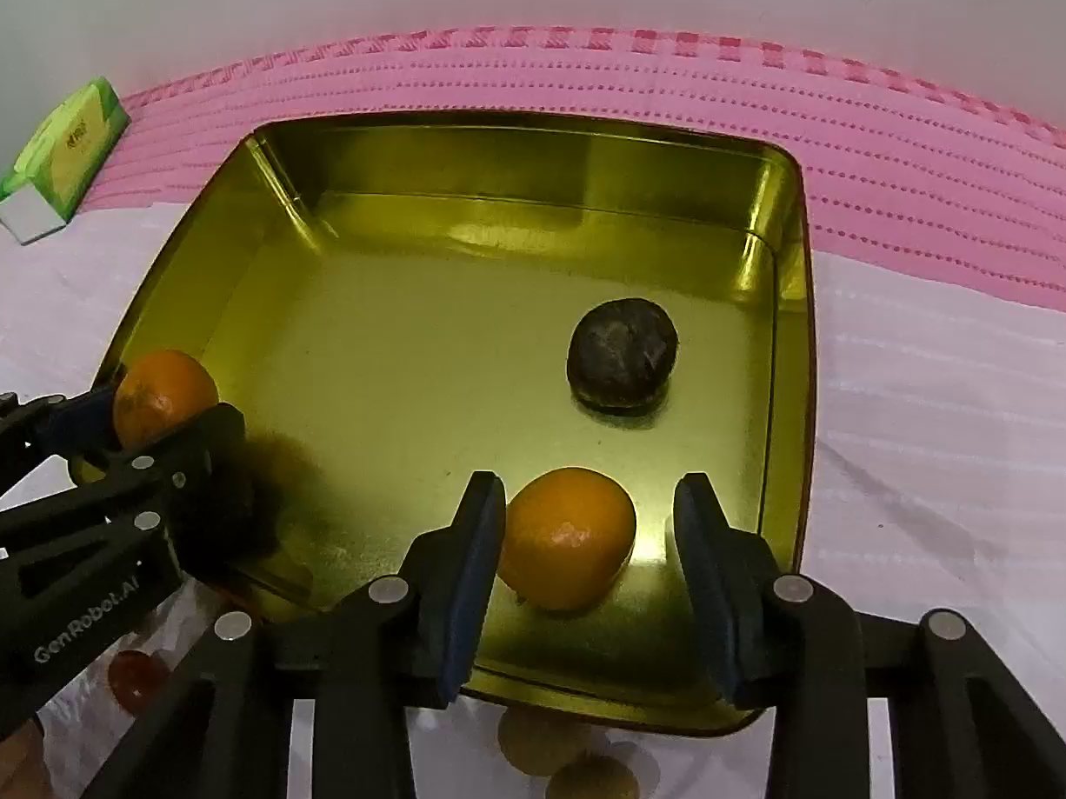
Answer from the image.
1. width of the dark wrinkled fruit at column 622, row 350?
~3.3 cm
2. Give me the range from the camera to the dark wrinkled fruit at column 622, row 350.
~16.1 cm
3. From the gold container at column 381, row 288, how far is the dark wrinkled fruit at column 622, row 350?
~10.9 cm
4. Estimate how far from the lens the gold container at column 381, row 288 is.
~20.8 cm
